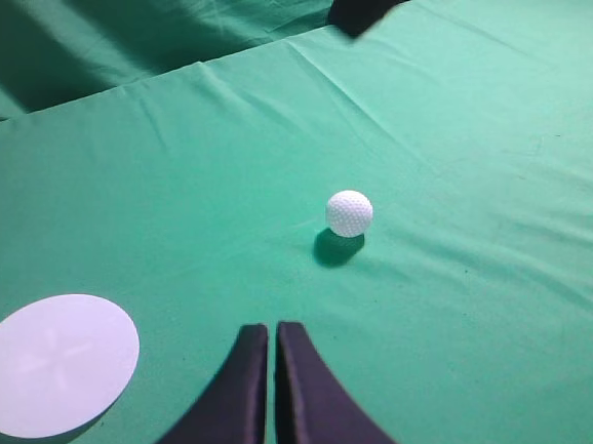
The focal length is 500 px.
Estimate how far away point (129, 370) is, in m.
0.31
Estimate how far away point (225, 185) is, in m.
0.42
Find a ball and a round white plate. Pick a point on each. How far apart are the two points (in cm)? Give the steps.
Ball: at (350, 212), depth ~ 35.2 cm
Round white plate: at (57, 361), depth ~ 31.4 cm
Offset in the image plane ~ 21.0 cm
Depth offset = 35.2 - 31.4 = 3.8 cm
Total distance = sqrt(offset in the image plane**2 + depth offset**2) = sqrt(21.0**2 + 3.8**2) = 21.3 cm
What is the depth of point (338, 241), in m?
0.37
